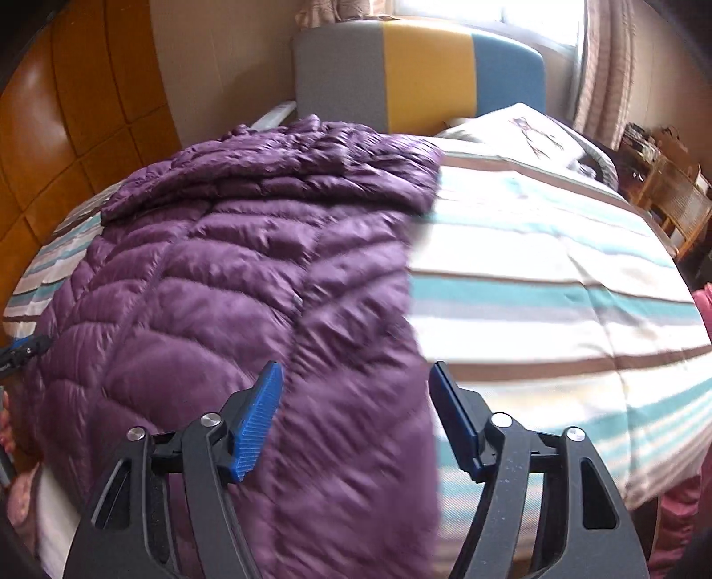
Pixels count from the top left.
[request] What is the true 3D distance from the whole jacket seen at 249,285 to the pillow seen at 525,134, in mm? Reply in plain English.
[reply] Looks like 879 mm.
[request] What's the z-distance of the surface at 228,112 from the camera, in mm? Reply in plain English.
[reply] Approximately 1211 mm.
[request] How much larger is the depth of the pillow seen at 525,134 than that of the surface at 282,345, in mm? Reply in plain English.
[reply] Roughly 448 mm.
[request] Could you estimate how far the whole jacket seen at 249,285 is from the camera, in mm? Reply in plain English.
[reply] I'd estimate 186 mm.
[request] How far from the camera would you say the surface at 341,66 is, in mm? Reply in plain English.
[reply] Roughly 808 mm from the viewpoint.
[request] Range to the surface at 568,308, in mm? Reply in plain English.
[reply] That's 188 mm.
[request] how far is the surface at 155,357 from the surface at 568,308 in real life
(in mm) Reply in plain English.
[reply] Looks like 325 mm.
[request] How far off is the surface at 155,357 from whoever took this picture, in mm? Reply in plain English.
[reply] Estimated at 143 mm.
